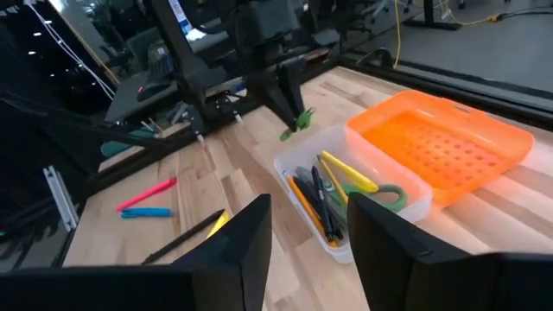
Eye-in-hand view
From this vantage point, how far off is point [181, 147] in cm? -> ~70.3 cm.
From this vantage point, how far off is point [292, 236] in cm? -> ~36.5 cm.
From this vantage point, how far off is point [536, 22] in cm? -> ~227.5 cm.
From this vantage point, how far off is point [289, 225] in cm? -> ~38.1 cm.
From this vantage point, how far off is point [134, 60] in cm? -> ~329.8 cm.
